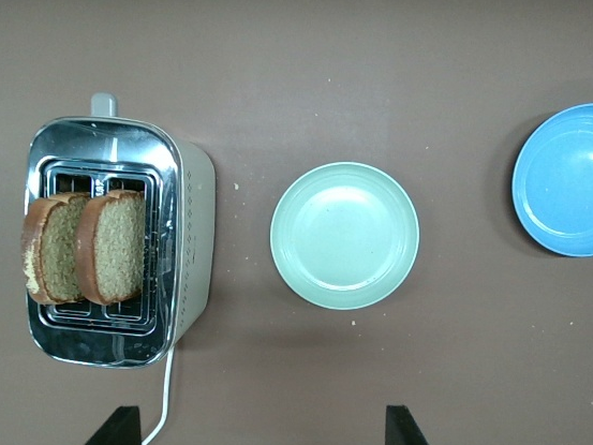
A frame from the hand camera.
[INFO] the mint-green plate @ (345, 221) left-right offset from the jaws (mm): 85 right
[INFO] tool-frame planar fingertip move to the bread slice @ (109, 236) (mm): 155 left; 63 up
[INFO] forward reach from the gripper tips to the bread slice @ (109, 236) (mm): 218
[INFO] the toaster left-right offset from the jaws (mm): 172 left
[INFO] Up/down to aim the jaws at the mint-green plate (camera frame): up
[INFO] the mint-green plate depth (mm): 571
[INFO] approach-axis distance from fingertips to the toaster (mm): 238
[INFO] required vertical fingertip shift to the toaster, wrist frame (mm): 140 up
